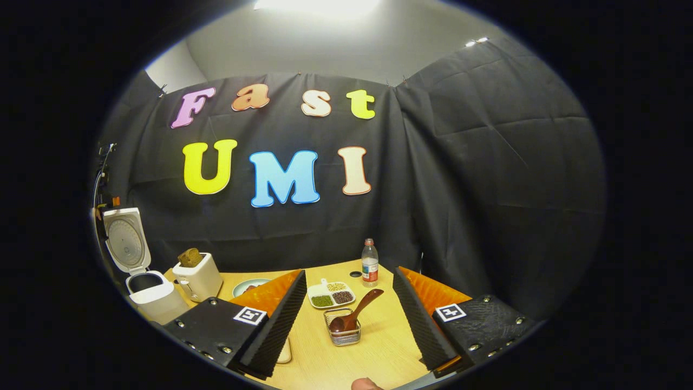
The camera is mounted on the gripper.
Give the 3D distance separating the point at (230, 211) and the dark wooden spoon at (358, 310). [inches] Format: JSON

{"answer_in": 29.4}

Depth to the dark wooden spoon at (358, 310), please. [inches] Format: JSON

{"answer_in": 12.0}

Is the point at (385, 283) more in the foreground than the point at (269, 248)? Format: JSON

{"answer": true}

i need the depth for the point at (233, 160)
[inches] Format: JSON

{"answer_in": 28.0}

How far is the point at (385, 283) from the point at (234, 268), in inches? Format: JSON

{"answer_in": 29.4}

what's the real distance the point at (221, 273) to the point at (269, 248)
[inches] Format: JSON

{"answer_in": 12.4}

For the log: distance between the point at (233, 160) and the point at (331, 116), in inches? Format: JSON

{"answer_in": 24.0}

